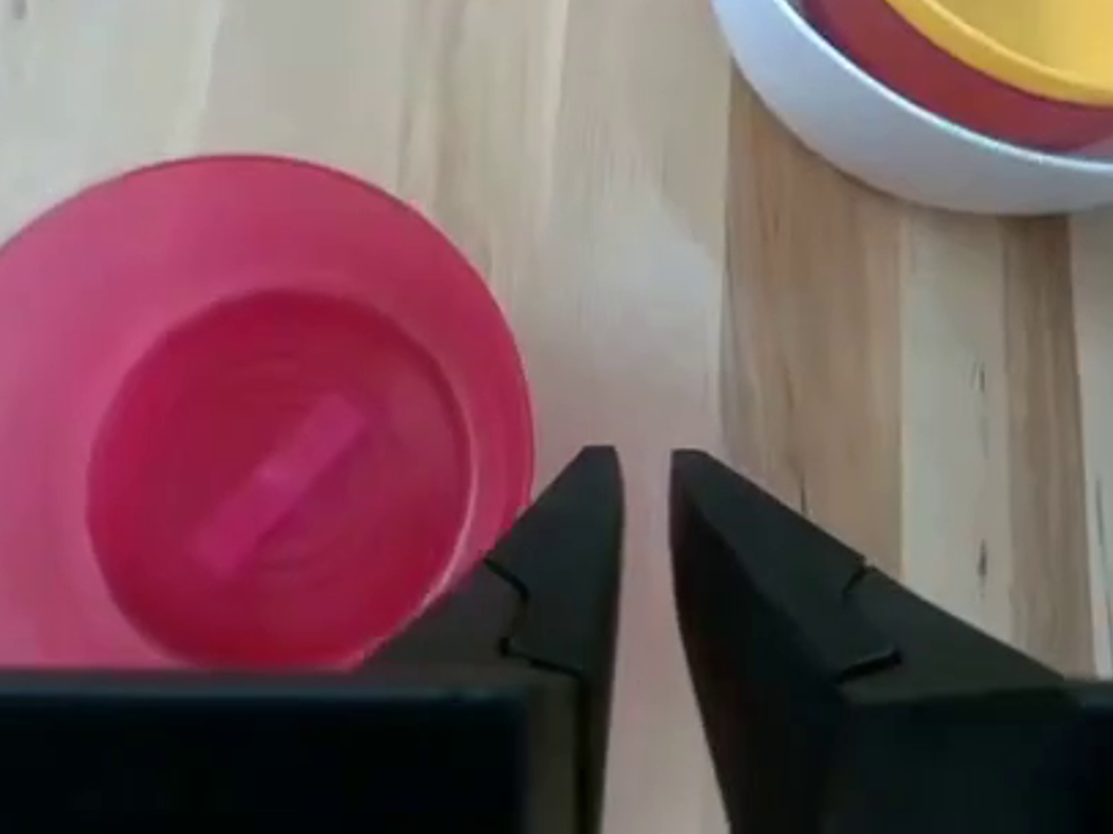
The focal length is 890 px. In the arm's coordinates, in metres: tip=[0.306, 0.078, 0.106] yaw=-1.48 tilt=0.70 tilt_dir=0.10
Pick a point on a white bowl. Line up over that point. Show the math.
White bowl: at (999, 162)
Where the gripper would land: (615, 584)
Offset right in the picture ≈ 0.077 m
Offset up in the picture ≈ 0.078 m
Picture right, in the arm's axes = (cos(yaw), sin(yaw)) = (cos(-1.48), sin(-1.48)) = (0.091, -0.996)
Picture up, in the arm's axes = (-sin(yaw), cos(yaw)) = (0.996, 0.091)
Move = offset right × picture right + offset up × picture up = 0.077 × (0.091, -0.996) + 0.078 × (0.996, 0.091) = (0.085, -0.070) m
Goal = tip + move = (0.306, 0.078) + (0.085, -0.070) = (0.391, 0.008) m
Distance to move = √(0.085² + (-0.070)²) = 0.110 m
Lined up to begin with (within 0.02 m)? 0.110 ≥ 0.02, so no
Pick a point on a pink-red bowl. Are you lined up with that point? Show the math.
Pink-red bowl: at (206, 422)
Where the gripper would land: (615, 584)
Offset right in the picture ≈ -0.098 m
Offset up in the picture ≈ 0.037 m
Picture right, in the arm's axes = (cos(yaw), sin(yaw)) = (cos(-1.48), sin(-1.48)) = (0.091, -0.996)
Picture up, in the arm's axes = (-sin(yaw), cos(yaw)) = (0.996, 0.091)
Move = offset right × picture right + offset up × picture up = -0.098 × (0.091, -0.996) + 0.037 × (0.996, 0.091) = (0.028, 0.101) m
Goal = tip + move = (0.306, 0.078) + (0.028, 0.101) = (0.334, 0.179) m
Distance to move = √(0.028² + 0.101²) = 0.105 m
Lined up (within 0.02 m)? 0.105 ≥ 0.02, so no
